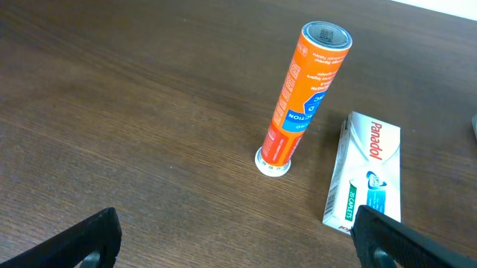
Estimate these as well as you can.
* **the orange cylindrical tube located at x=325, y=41 forward distance from tips along the tool axis (m):** 0.067
* **lateral and vertical gripper move to the orange cylindrical tube (m):** right by 0.047 and up by 0.060
* **side shift to align with the white Panadol box located at x=365, y=179 (m):** right by 0.109
* **fingertip plane to the white Panadol box located at x=365, y=179 (m):** 0.098
